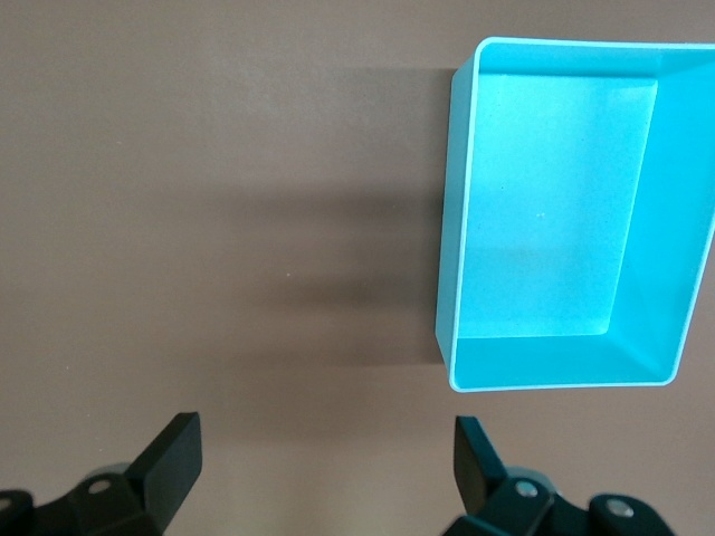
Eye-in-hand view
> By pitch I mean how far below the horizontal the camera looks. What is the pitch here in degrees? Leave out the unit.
74
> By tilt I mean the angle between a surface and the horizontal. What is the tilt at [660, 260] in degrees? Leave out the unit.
87
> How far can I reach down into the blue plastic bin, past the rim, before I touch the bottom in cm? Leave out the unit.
10
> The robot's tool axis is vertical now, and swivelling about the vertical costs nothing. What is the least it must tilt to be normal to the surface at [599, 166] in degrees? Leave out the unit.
0
